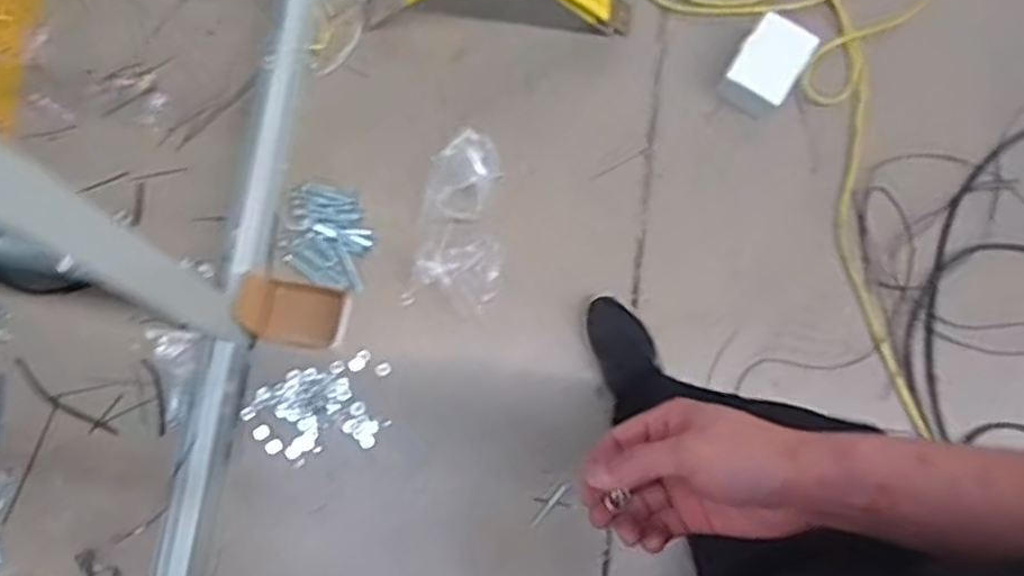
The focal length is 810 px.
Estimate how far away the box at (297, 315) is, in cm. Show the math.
Opposite edges: (233, 300), (343, 326)
Physical span ~ 18.1 cm
Span in the image = sqrt((343 - 233)**2 + (326 - 300)**2) = 113 px
Depth = focal length * physical span / span in the image = 810 * 18.1 / 113 = 129.7 cm
